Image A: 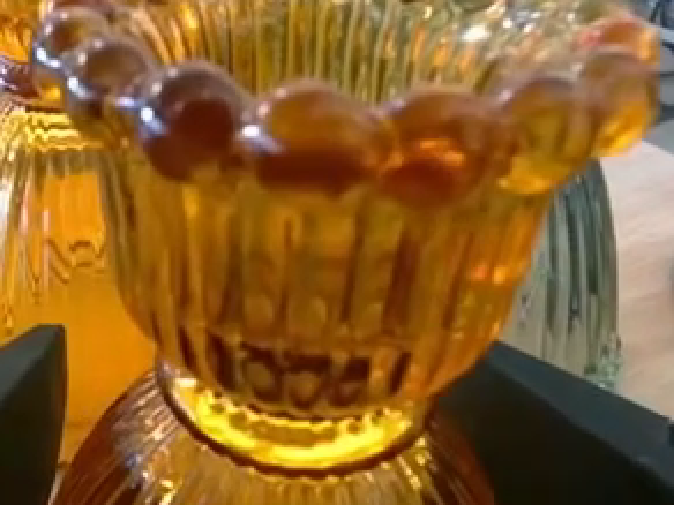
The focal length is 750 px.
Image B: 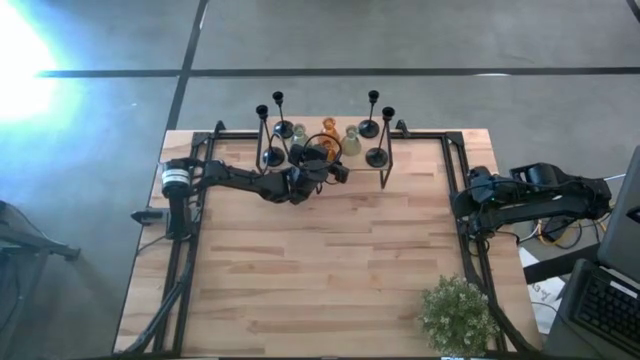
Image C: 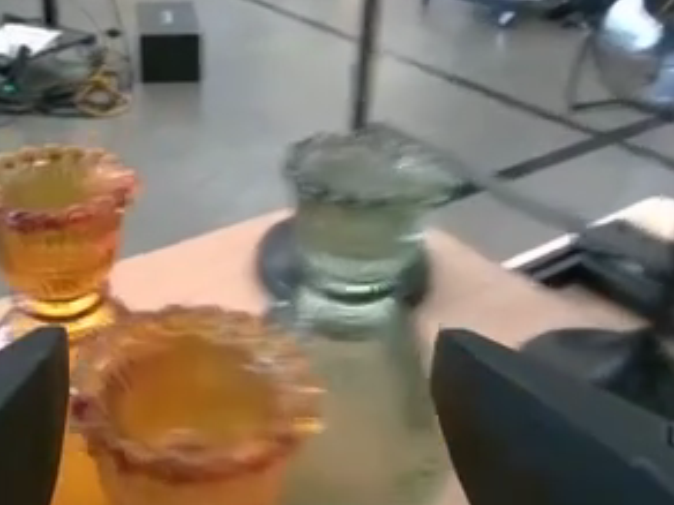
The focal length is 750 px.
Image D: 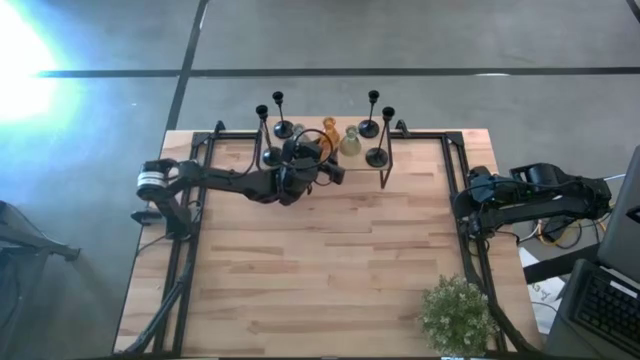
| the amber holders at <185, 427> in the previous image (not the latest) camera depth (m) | 0.121 |
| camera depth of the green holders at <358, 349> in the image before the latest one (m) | 0.195 |
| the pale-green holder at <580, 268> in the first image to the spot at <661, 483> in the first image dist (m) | 0.074 |
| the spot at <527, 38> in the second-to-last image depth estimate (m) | 3.974 |
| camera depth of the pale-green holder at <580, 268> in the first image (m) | 0.141 |
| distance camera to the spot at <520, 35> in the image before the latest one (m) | 4.004 |
